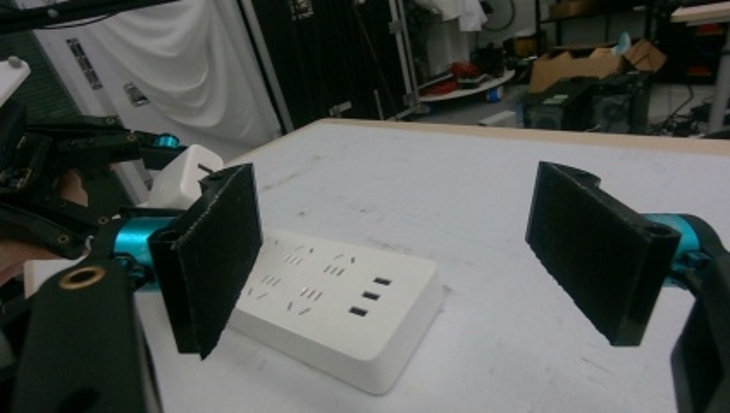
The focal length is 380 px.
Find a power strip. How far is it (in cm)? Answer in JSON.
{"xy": [338, 305], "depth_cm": 23.2}
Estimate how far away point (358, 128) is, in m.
0.67
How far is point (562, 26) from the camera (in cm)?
293.5
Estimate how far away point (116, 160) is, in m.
0.27
